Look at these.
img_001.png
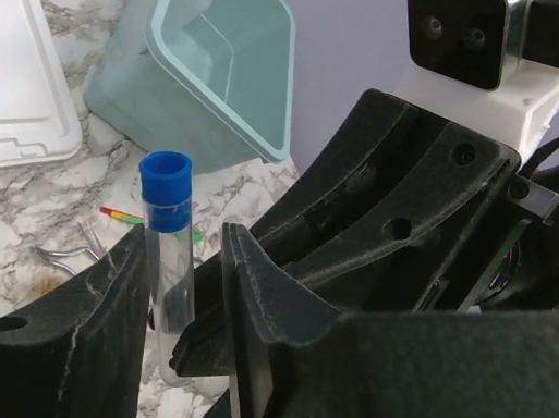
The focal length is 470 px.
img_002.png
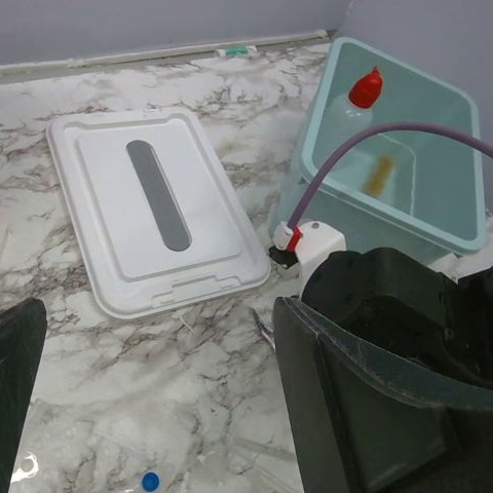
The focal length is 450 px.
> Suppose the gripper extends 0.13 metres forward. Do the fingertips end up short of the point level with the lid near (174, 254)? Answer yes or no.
Yes.
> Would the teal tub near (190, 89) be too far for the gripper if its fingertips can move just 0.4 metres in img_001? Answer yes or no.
No.
